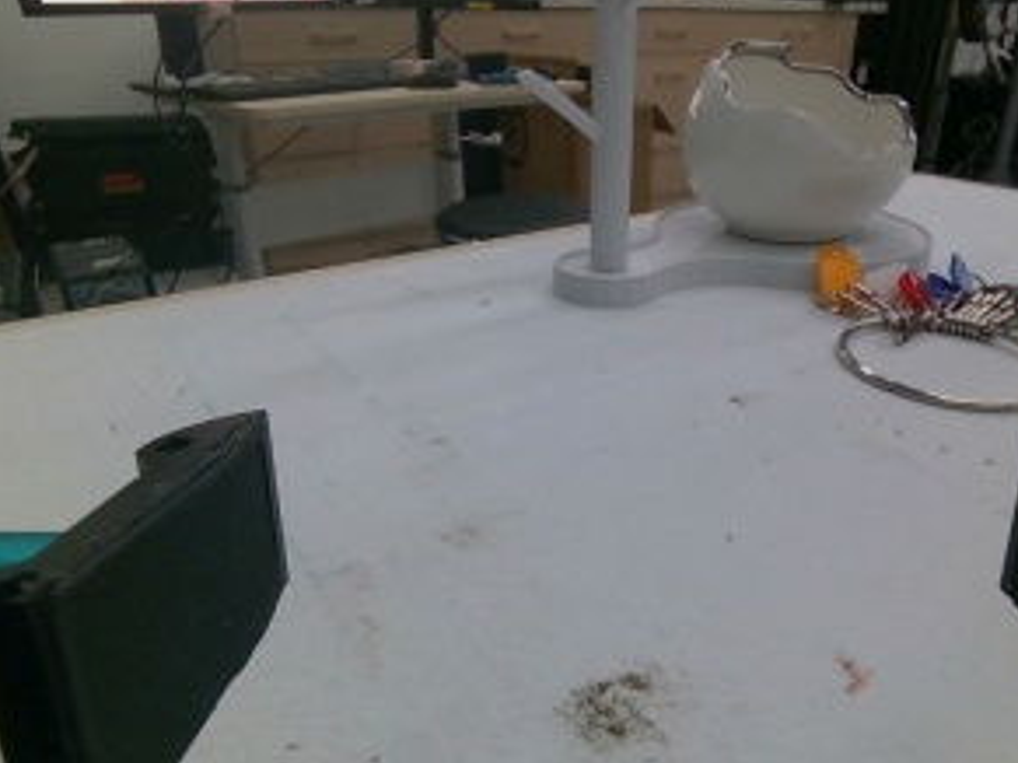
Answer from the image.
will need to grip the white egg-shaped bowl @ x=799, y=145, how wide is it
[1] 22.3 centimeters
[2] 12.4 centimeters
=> 2
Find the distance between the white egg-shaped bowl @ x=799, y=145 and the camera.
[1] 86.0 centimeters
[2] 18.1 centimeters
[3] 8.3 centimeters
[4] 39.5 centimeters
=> 4
